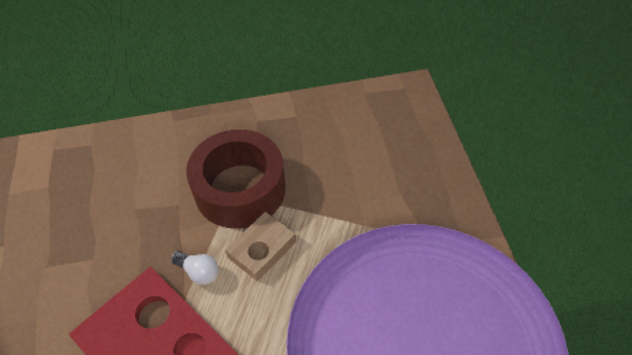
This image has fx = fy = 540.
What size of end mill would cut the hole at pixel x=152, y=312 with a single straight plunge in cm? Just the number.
3.7
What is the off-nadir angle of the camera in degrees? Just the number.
37
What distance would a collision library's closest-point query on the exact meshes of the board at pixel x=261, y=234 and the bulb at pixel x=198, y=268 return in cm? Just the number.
1.5
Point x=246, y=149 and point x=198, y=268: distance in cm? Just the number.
16.8
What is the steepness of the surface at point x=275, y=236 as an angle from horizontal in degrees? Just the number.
0
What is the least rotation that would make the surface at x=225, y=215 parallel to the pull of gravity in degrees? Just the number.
0
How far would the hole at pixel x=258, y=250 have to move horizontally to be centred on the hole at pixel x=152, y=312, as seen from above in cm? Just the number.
13.1
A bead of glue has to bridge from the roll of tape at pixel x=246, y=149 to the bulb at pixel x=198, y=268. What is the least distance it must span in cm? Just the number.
5.0
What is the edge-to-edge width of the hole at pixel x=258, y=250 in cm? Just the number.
2.4
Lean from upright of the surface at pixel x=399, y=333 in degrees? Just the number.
90
